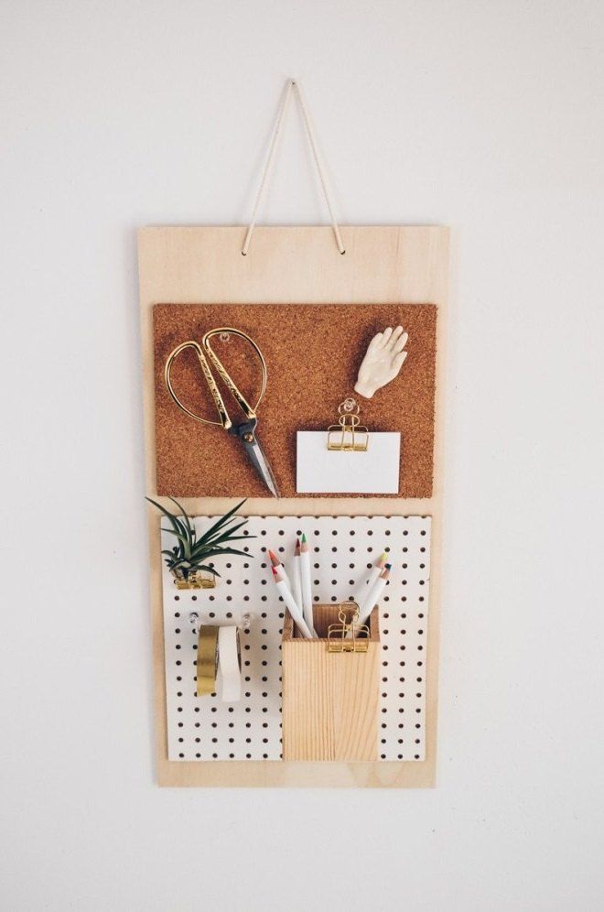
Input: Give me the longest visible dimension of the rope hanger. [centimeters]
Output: 15.1 cm
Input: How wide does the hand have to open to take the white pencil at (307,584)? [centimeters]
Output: 0.8 cm
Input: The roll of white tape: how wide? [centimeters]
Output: 1.8 cm
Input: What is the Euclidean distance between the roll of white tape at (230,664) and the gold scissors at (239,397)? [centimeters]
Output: 22.5 cm
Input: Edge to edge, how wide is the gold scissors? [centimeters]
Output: 7.2 cm
